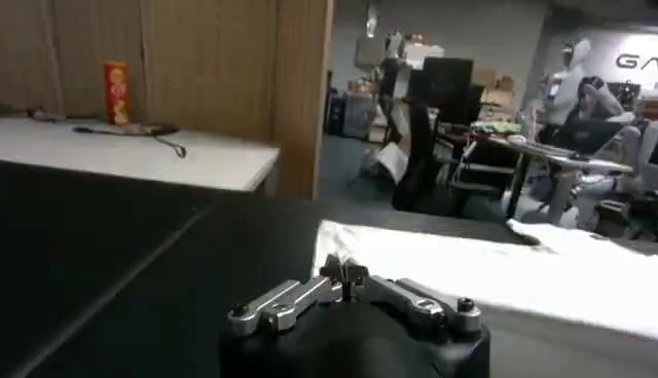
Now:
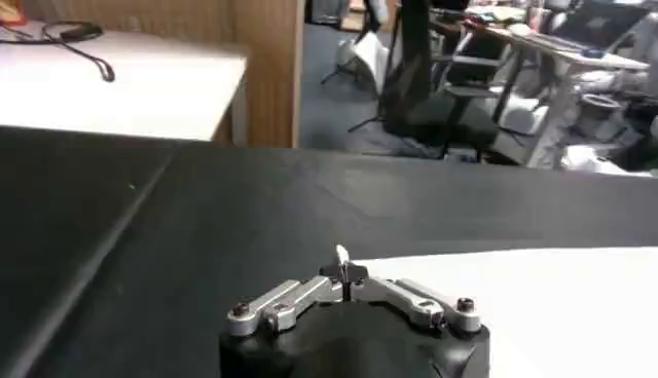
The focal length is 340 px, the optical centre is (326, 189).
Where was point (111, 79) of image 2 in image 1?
[183, 156]
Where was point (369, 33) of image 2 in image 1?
[391, 143]
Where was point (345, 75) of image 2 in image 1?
[369, 179]
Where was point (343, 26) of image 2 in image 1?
[370, 139]
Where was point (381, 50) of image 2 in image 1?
[402, 159]
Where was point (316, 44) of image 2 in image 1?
[343, 152]
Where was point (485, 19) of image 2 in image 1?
[487, 130]
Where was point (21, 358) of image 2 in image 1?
[136, 269]
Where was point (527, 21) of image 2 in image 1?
[524, 133]
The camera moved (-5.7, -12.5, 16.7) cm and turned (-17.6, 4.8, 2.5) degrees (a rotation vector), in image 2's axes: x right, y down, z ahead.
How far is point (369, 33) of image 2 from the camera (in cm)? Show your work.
Same point in image 1: (391, 143)
Lens distortion: small
Corrected for the turn = (391, 143) rotated by (17.6, -4.8, -2.5) degrees = (362, 27)
Parallax in x = 362 - 369 = -7 px, too small to triangulate
Estimated depth ≈ 331.9 cm
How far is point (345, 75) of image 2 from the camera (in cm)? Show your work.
Same point in image 1: (369, 179)
Lens distortion: small
Corrected for the turn = (369, 179) rotated by (17.6, -4.8, -2.5) degrees = (339, 69)
Parallax in x = 339 - 345 = -6 px, too small to triangulate
Estimated depth ≈ 362.8 cm
